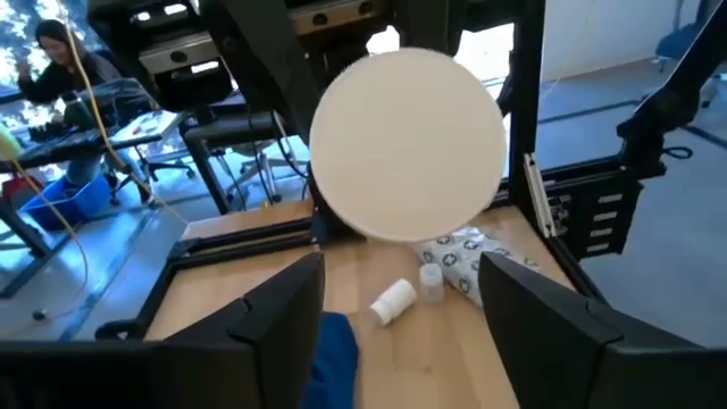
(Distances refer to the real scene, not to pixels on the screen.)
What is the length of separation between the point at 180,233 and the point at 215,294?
81.32 inches

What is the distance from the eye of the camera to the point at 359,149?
0.282 ft

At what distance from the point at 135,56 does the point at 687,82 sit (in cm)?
82.5

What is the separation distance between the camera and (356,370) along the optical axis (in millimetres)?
500

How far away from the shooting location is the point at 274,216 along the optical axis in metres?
0.871

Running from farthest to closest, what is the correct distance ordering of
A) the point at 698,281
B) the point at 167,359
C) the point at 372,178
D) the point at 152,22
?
1. the point at 698,281
2. the point at 152,22
3. the point at 372,178
4. the point at 167,359

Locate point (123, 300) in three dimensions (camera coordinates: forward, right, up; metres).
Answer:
(2.051, -1.373, -0.519)

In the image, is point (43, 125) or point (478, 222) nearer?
point (478, 222)

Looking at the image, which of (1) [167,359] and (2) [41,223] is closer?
(1) [167,359]

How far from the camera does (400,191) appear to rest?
85mm

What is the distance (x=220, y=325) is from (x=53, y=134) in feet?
8.292

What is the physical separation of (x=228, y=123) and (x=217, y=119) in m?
0.059

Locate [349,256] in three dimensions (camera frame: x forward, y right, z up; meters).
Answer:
(0.717, -0.034, -0.093)

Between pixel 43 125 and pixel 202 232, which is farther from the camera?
pixel 43 125

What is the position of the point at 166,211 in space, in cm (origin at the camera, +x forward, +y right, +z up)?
(278.8, -153.0, -2.7)

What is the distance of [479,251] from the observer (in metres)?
0.592

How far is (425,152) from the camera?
0.085 metres

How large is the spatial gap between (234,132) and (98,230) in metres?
2.428

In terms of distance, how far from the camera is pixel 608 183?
0.722 meters

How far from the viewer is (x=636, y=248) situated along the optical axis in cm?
165.2

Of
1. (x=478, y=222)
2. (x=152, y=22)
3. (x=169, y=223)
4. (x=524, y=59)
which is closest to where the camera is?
(x=152, y=22)

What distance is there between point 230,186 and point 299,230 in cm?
204.7

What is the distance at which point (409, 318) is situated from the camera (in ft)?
1.871
